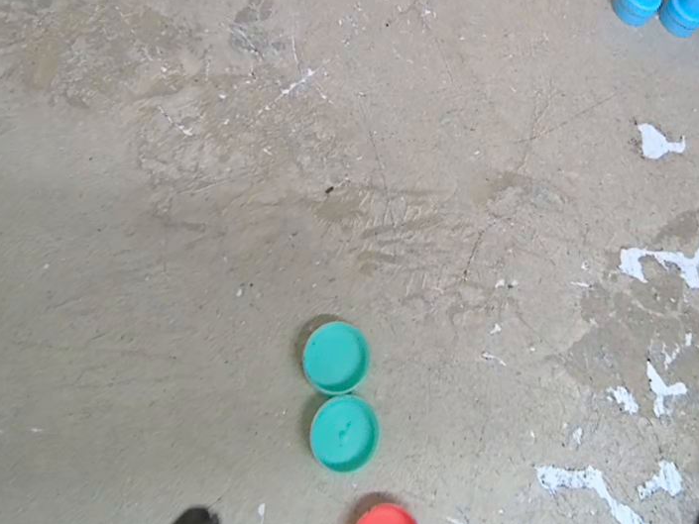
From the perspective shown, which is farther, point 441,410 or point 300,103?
point 300,103

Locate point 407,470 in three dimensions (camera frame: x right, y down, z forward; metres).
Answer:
(0.026, 0.075, 0.273)

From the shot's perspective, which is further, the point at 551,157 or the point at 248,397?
the point at 551,157

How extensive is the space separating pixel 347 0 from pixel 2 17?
0.153 meters

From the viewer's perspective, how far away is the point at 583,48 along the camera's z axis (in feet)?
1.168

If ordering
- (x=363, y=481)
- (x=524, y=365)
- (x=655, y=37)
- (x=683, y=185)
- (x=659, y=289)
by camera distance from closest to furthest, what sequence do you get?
1. (x=363, y=481)
2. (x=524, y=365)
3. (x=659, y=289)
4. (x=683, y=185)
5. (x=655, y=37)

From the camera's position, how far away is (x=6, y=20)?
30.8 centimetres

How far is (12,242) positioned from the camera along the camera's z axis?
27.9 centimetres

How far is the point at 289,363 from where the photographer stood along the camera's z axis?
27.9 cm

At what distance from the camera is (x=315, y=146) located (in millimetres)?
311

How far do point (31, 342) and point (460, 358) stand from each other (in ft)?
0.532

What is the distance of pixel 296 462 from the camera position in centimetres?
26.9

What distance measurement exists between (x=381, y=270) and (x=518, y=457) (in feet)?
0.303

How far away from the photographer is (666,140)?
34.5 centimetres

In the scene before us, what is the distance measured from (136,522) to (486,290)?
0.512ft

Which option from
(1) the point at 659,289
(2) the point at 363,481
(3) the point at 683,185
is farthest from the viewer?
(3) the point at 683,185

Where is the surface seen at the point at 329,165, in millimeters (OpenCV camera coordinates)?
(-7, -42, 308)

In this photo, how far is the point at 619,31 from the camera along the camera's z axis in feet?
1.197

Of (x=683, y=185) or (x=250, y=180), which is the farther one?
(x=683, y=185)

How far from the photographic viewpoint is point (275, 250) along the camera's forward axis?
0.961 ft

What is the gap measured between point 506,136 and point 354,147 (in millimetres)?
79

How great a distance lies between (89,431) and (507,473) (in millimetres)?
157

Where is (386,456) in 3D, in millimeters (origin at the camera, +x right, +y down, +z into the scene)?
(17, 69, 274)
